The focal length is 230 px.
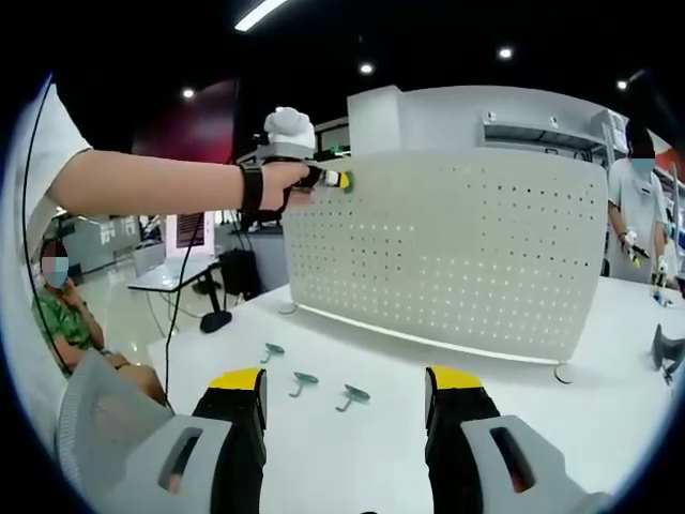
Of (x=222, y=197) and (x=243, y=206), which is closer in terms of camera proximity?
(x=222, y=197)

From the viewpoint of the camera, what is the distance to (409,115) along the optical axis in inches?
92.91

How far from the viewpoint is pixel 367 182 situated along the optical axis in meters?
0.41

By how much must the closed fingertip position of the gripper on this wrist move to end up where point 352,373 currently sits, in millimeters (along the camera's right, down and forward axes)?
(0, 133, 236)

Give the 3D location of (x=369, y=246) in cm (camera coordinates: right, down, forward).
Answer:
(4.7, -3.6, 44.6)

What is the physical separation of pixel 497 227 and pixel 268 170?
34.9 cm

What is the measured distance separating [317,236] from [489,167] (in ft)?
1.26

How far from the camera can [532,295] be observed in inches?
11.15

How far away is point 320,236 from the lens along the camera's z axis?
1.678 ft

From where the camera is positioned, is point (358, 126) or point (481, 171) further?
point (358, 126)

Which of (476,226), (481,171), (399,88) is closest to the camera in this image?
(481,171)

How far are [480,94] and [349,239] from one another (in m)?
2.86

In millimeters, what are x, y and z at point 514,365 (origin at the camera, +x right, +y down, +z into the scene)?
(315, 188, 305)

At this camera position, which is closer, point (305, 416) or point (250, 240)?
point (305, 416)

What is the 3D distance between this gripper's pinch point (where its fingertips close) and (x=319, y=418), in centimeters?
22.1

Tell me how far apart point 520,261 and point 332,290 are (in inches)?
16.05

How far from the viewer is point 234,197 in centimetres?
24.6

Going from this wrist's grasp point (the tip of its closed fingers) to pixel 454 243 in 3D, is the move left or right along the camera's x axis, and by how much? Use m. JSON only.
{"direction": "right", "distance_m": 0.171}

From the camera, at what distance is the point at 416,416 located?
0.26 metres

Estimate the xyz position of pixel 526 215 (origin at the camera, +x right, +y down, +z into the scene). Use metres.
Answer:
(0.280, -0.077, 0.264)

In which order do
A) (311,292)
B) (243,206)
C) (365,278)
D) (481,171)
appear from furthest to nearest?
(311,292) > (365,278) > (481,171) > (243,206)

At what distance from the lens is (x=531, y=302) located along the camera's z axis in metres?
0.29

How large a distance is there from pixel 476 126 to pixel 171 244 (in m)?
2.98

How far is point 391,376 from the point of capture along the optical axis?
0.35m

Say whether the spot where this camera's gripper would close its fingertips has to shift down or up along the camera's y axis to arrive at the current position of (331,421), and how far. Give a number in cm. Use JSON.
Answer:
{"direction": "down", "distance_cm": 16.4}

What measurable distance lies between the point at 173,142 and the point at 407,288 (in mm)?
898

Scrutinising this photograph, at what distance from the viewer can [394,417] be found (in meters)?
0.26
